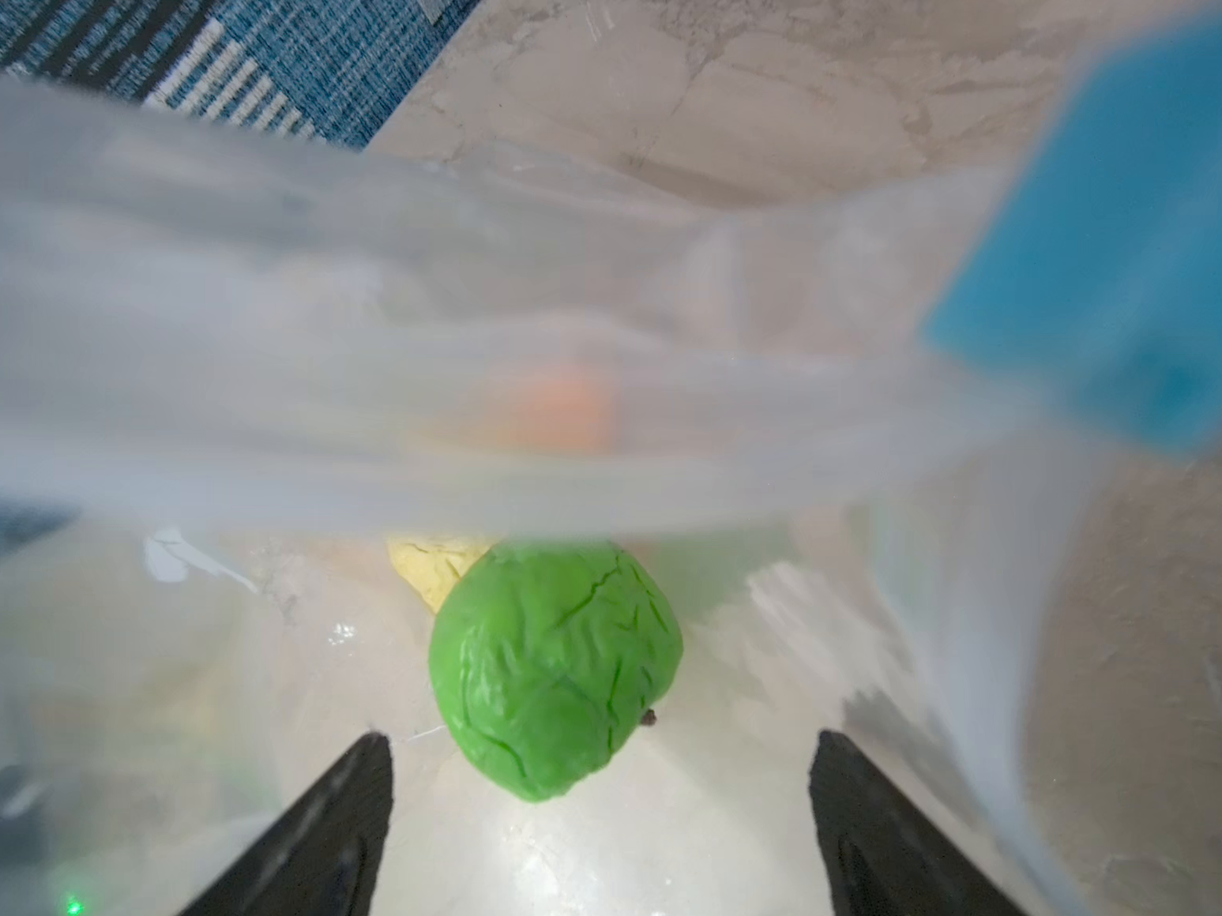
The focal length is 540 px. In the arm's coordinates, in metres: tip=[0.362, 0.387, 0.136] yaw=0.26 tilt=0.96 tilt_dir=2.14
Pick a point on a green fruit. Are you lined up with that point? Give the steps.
Green fruit: pixel (554, 668)
Going straight down, the gripper lands at: (723, 750)
Error right in the image ≈ -0.022 m
Error up in the image ≈ 0.019 m
Image right, in the arm's axes = (cos(yaw), sin(yaw)) = (cos(0.26), sin(0.26)) = (0.966, 0.257)
Image up, in the arm's axes = (-sin(yaw), cos(yaw)) = (-0.257, 0.966)
Move = error right * image right + error up * image up = -0.022 * (0.966, 0.257) + 0.019 * (-0.257, 0.966) = (-0.026, 0.013) m
Goal = tip + move = (0.362, 0.387) + (-0.026, 0.013) = (0.336, 0.400) m
Distance to move = sqrt((-0.026)^2 + 0.013^2) = 0.029 m
Lined up (within 0.02 m)? 0.029 >= 0.02, so no
